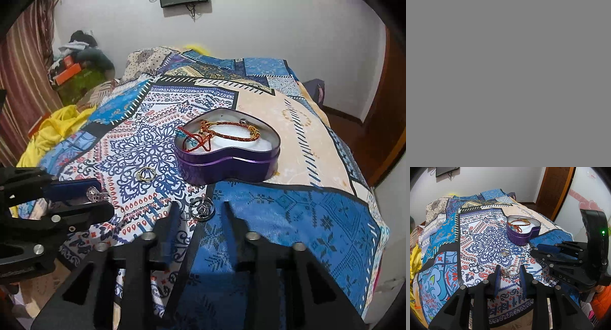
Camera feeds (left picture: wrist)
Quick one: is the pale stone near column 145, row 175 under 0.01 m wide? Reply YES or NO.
NO.
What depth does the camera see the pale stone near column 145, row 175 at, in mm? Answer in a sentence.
From the viewpoint of this photo, the pale stone near column 145, row 175 is 161 mm away.
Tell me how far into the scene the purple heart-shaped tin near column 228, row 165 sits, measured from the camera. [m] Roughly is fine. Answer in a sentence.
The z-distance from the camera to the purple heart-shaped tin near column 228, row 165 is 0.13 m.
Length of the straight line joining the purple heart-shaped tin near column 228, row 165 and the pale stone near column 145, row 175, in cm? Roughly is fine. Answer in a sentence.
distance from the purple heart-shaped tin near column 228, row 165 to the pale stone near column 145, row 175 is roughly 9 cm
